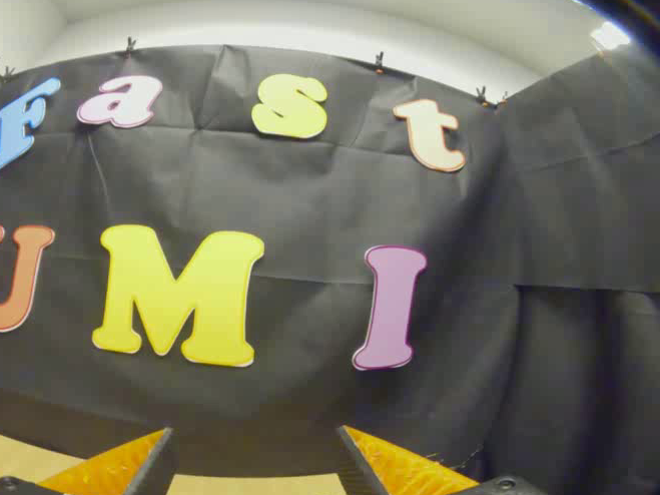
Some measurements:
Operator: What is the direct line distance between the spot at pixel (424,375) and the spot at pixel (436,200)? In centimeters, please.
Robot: 47
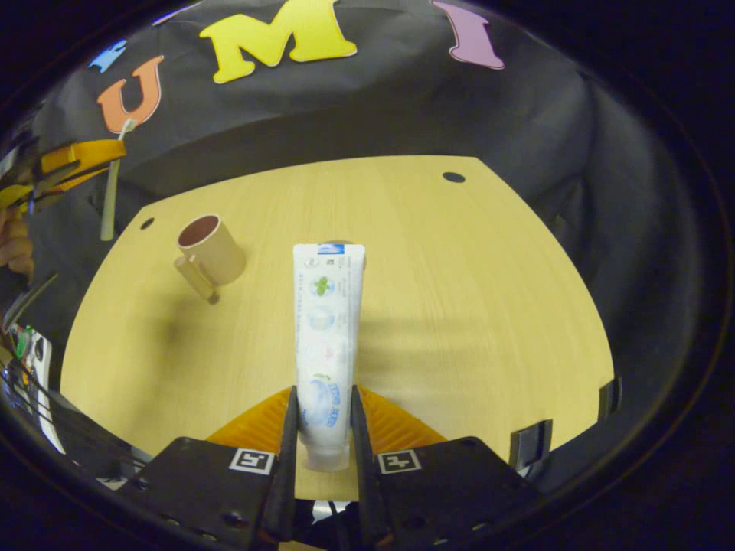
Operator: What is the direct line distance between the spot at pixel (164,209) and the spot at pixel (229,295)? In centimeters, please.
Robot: 51
